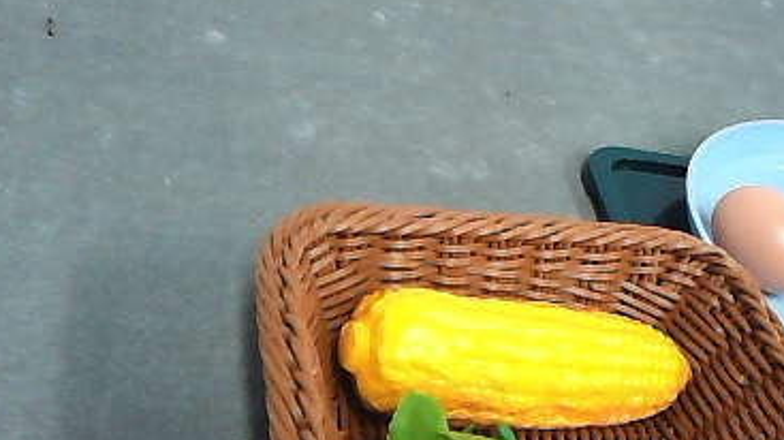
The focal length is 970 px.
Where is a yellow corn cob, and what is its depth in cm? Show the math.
Pixel: (507, 362)
Opposite edges: (507, 423), (521, 302)
Apparent size = √((521 − 507)² + (423 − 302)²) = 122 px
Physical size ≈ 4.2 cm
Depth = focal length × physical size ÷ apparent size = 970 × 4.2 ÷ 122 = 33.4 cm
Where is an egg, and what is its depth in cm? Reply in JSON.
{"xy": [767, 231], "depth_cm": 46.1}
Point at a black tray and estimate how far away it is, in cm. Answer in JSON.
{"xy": [631, 184], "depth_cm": 52.2}
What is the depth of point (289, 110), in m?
0.486
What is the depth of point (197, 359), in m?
0.360
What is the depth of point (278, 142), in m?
0.465
